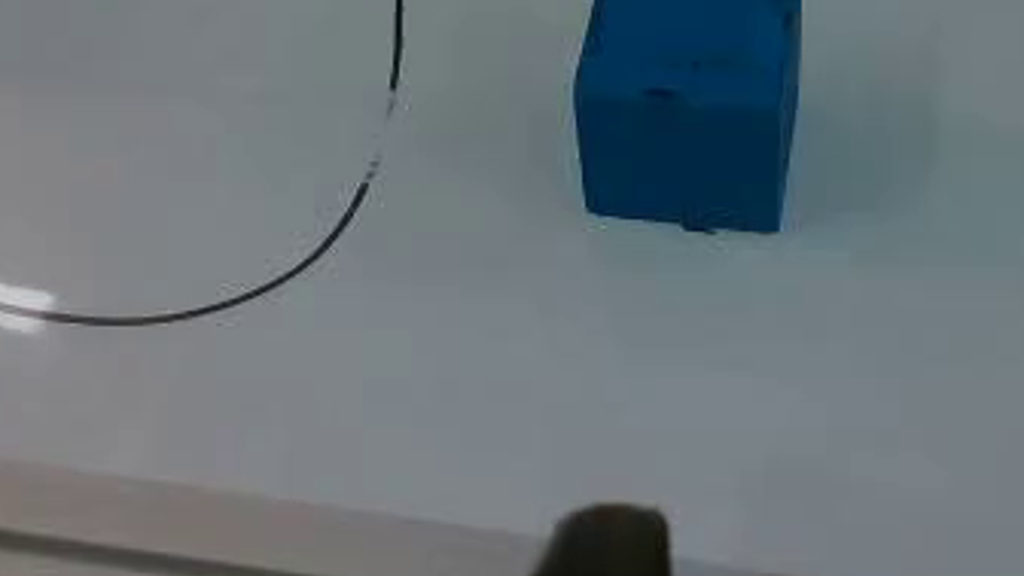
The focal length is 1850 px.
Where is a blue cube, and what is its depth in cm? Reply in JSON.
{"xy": [687, 89], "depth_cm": 43.0}
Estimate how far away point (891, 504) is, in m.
0.418
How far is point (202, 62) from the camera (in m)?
0.508
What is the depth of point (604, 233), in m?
0.469
